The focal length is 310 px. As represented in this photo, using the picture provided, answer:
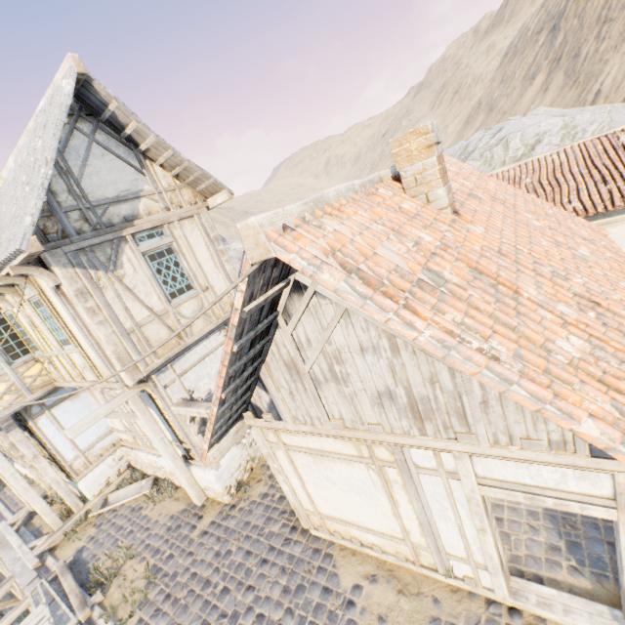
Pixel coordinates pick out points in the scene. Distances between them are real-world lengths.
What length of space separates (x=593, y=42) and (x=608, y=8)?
4273mm

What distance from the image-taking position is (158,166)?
25.9 ft

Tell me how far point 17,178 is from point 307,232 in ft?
27.2

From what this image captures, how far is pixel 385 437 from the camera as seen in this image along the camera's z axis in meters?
3.92

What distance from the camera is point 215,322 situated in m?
8.46

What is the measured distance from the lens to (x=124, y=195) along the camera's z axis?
23.2 ft

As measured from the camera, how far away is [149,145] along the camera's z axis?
727cm

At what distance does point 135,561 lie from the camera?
7.50 meters

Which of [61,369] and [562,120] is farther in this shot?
[562,120]

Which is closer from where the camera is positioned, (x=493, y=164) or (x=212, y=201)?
(x=212, y=201)

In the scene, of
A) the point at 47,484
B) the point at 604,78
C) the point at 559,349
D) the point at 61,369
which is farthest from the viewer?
the point at 604,78

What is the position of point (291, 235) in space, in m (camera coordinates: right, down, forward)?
(-0.17, -0.61, 2.48)

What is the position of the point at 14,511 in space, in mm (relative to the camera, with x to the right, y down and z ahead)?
(-11039, 7353, 11562)

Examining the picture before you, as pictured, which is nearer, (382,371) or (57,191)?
(382,371)

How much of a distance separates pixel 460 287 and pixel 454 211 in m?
2.12

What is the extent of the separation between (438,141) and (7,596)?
18.7 m

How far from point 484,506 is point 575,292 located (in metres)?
2.79

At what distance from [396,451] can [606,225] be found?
991 centimetres

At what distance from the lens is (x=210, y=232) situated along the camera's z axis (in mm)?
8766

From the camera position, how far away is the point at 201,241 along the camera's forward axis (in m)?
8.49

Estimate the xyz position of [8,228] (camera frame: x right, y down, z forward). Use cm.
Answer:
(-609, -169, 625)

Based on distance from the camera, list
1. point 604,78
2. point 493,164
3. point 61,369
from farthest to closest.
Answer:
point 604,78, point 493,164, point 61,369

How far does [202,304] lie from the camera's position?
27.1 feet
